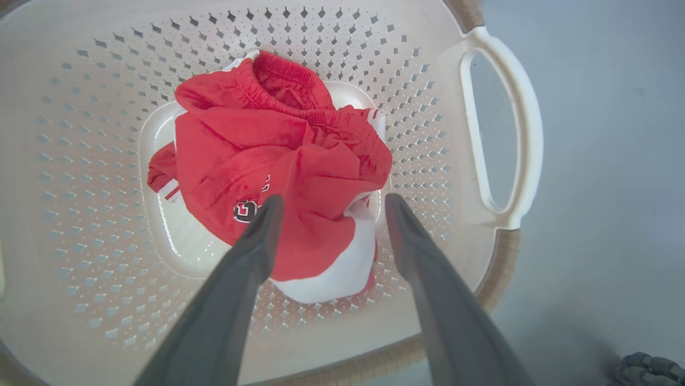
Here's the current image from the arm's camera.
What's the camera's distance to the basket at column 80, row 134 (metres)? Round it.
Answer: Maybe 0.19 metres.
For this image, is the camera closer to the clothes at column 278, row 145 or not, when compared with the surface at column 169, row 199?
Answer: Yes
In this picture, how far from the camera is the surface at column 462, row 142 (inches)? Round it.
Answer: I'd estimate 8 inches.
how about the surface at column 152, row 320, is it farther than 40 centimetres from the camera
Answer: No
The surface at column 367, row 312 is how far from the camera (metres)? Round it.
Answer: Maybe 0.19 metres.
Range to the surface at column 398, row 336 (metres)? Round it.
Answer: Its depth is about 0.16 metres.
